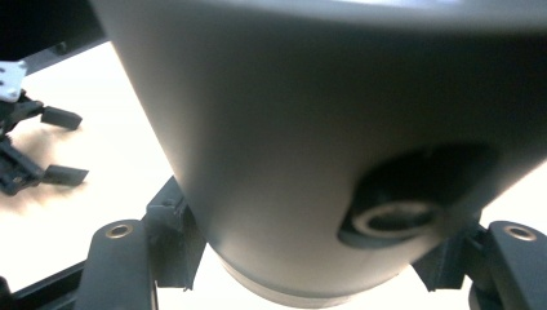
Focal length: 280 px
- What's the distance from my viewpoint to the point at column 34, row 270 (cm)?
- 27.0 centimeters
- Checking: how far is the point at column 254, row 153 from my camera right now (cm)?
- 4.1 centimeters
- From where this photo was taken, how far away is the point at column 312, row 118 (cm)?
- 3.5 centimeters
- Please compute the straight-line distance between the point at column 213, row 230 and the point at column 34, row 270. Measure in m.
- 0.311 meters
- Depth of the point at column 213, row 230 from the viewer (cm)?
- 6.8 centimeters
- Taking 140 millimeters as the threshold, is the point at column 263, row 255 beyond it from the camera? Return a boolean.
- False
